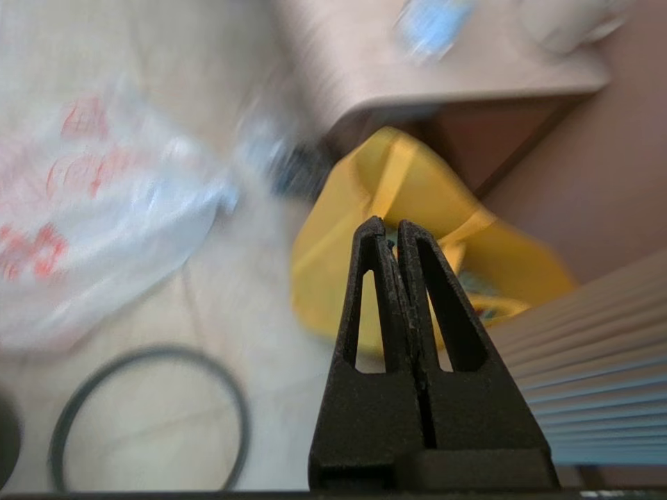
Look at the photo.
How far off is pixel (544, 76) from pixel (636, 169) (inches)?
My estimate is 7.9in.

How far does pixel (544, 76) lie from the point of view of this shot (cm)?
Depth: 57.7cm.

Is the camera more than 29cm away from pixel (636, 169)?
yes

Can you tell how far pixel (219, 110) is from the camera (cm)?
That's 90.2cm.

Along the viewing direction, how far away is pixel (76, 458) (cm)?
Depth: 61.7cm.

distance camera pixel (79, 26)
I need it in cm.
It's about 89.7cm away.

